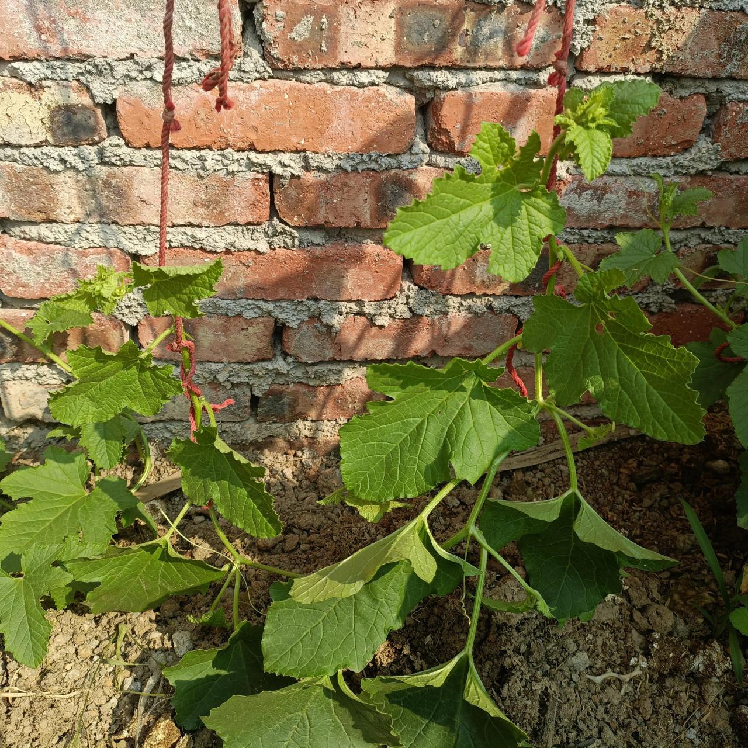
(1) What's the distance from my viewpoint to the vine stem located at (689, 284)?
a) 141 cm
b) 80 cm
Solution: b)
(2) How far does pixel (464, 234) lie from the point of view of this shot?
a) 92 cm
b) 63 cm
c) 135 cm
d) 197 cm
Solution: b)
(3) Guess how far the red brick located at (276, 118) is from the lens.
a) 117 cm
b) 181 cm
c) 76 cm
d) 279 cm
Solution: c)
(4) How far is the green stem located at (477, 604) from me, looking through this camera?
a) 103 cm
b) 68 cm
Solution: b)
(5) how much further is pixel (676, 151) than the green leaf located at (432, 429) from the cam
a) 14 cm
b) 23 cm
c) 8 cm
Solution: a)
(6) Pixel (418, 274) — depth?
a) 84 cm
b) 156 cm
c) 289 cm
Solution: a)
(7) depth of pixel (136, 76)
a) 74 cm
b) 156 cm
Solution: a)
